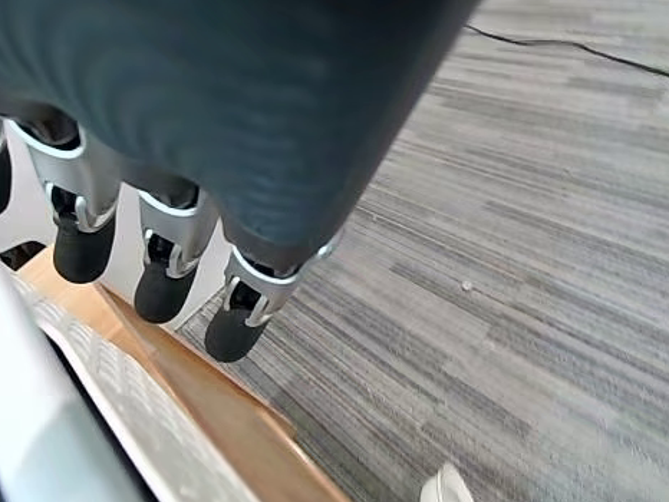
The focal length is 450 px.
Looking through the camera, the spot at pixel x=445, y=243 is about 805 mm away.
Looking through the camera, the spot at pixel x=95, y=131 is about 83 mm away.
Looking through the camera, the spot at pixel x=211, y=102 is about 71 mm away.
